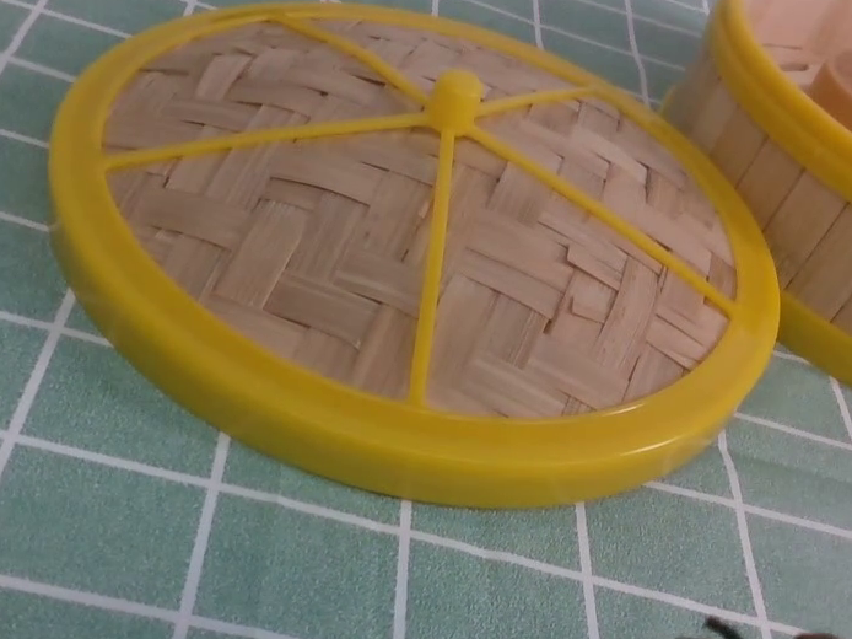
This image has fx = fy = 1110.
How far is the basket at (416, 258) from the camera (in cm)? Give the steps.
Physical size: about 20.5 cm
Edge pixels: (52, 136), (760, 372)
Size in pixels = sqrt((760 - 52)^2 + (372 - 136)^2) = 746 px
Depth = focal length * physical size / size in pixels = 1110 * 20.5 / 746 = 30.5 cm
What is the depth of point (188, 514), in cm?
24.9
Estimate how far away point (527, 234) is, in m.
0.30
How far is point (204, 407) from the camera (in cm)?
26.6
